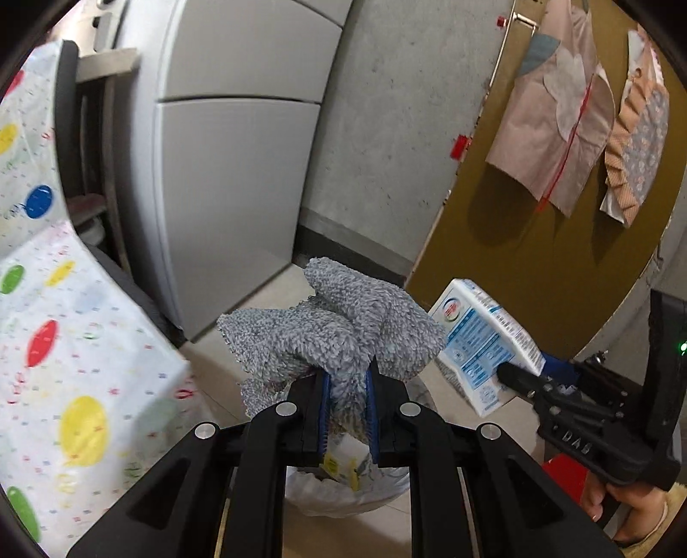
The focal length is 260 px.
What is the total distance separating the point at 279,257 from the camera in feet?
2.935

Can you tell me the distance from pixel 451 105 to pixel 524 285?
1.905 ft

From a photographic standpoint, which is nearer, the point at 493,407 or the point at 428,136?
the point at 493,407

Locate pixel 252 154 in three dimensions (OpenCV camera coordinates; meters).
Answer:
(-0.215, -0.316, 0.521)

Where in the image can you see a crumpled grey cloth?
[331,331]

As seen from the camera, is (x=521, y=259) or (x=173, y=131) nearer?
(x=173, y=131)

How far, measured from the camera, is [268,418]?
2.71 inches

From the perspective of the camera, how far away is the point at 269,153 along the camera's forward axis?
0.572 metres

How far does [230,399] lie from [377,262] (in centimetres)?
66.6

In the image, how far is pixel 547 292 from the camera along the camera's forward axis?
661 mm

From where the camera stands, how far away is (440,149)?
64.9 centimetres

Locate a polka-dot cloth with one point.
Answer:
(65, 352)

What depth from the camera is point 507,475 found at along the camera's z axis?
0.043 meters

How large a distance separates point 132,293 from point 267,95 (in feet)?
1.698

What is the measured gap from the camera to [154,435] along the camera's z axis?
0.399ft

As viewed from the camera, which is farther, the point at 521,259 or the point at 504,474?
the point at 521,259

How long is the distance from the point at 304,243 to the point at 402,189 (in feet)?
1.501

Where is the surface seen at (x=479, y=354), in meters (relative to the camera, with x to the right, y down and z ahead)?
(0.107, 0.050, 0.188)

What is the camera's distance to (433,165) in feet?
2.246
